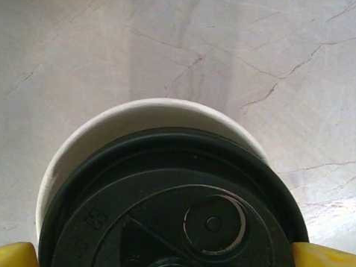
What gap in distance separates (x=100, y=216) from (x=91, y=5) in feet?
0.60

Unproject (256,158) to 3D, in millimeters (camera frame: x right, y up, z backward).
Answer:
(24, -8, -90)

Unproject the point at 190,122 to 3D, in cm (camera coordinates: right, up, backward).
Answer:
(0.4, 0.4, -10.1)

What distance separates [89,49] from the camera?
8.33 inches

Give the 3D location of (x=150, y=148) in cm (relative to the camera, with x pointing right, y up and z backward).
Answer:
(-0.8, -0.5, -8.5)

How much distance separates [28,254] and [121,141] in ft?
0.15

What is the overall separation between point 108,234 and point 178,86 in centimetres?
14.7

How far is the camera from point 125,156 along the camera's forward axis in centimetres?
8.5

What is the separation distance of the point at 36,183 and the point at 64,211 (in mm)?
148

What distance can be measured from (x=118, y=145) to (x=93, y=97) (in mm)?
138

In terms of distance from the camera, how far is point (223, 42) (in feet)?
0.69

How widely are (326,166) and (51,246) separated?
7.36 inches

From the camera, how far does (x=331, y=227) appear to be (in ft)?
0.68

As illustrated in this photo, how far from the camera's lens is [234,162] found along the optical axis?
0.09 meters

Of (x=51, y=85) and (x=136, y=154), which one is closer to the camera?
(x=136, y=154)

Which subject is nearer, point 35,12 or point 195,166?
point 195,166

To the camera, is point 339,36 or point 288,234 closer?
point 288,234

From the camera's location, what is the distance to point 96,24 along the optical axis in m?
0.21

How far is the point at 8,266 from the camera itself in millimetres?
73

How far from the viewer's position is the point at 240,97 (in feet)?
0.69

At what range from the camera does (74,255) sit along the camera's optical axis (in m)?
0.08
